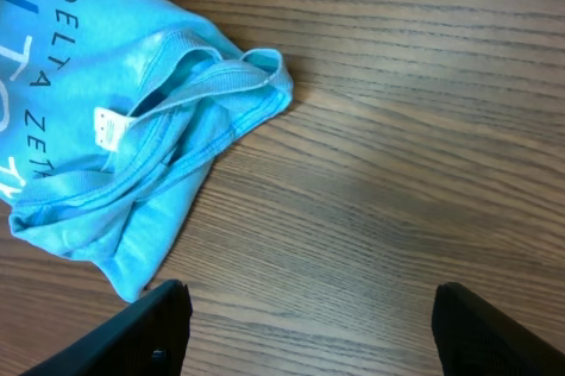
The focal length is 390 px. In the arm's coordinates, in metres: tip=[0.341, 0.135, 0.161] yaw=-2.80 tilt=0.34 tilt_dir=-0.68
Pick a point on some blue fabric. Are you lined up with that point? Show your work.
Blue fabric: pixel (61, 43)
Spot straight below the gripper: (357, 176)
Error right in the image: about -0.186 m
Error up in the image: about 0.087 m
Image right, in the arm's axes = (cos(yaw), sin(yaw)) = (cos(-2.80), sin(-2.80)) = (-0.942, -0.335)
Image up, in the arm's axes = (-sin(yaw), cos(yaw)) = (0.335, -0.942)
Move = error right * image right + error up * image up = -0.186 * (-0.942, -0.335) + 0.087 * (0.335, -0.942) = (0.204, -0.020) m
Target = tip + move = (0.341, 0.135) + (0.204, -0.020) = (0.545, 0.115) m
Distance to move = sqrt(0.204^2 + (-0.020)^2) = 0.205 m
Lined up (within 0.02 m)? 0.205 >= 0.02, so no
